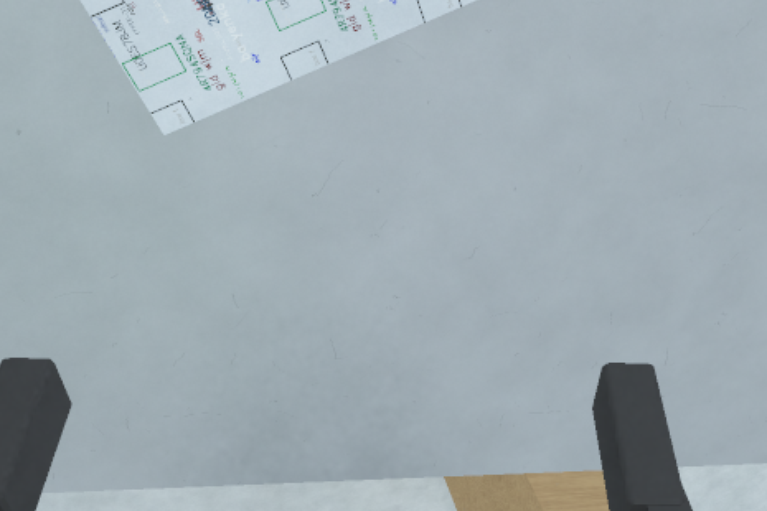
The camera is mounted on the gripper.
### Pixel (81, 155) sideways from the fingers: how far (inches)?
4 in left.

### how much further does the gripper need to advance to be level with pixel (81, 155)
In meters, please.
Pixel (81, 155) is 0.18 m ahead.

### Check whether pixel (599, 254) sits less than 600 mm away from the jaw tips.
Yes

